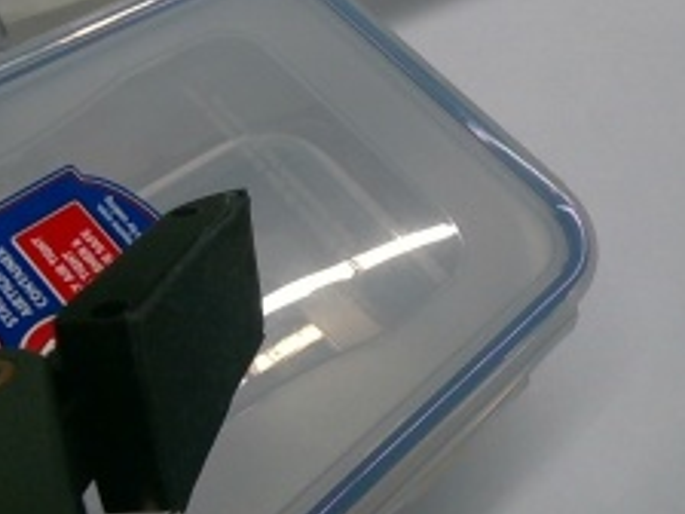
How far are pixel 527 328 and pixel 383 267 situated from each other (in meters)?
0.048

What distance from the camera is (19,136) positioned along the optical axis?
0.222 meters

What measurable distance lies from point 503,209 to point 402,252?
0.127ft

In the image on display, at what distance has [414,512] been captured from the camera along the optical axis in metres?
0.174

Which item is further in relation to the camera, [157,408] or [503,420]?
[503,420]

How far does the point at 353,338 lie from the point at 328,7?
0.443 feet

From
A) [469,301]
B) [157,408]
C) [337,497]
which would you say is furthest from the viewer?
[469,301]

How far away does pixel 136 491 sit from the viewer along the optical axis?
0.270ft

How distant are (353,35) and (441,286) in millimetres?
107

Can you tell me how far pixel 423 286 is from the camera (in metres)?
0.205

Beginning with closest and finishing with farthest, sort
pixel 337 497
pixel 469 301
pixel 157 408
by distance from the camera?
1. pixel 157 408
2. pixel 337 497
3. pixel 469 301

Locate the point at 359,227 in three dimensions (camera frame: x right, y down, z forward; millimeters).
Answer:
(6, -9, 213)

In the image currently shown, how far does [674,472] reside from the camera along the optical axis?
18.0cm

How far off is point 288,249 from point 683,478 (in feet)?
0.444

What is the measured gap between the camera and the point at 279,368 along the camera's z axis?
191 millimetres

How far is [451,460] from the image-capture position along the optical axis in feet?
0.592

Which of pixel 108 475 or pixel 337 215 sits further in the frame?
pixel 337 215

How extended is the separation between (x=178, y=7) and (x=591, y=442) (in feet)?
0.681

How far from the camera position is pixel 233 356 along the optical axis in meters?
0.101

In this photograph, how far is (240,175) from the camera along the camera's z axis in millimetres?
220

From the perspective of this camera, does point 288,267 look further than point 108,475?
Yes

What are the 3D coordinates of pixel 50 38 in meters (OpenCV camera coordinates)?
(-0.098, -0.074, 0.239)

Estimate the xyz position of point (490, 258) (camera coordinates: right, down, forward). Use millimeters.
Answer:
(48, 1, 209)
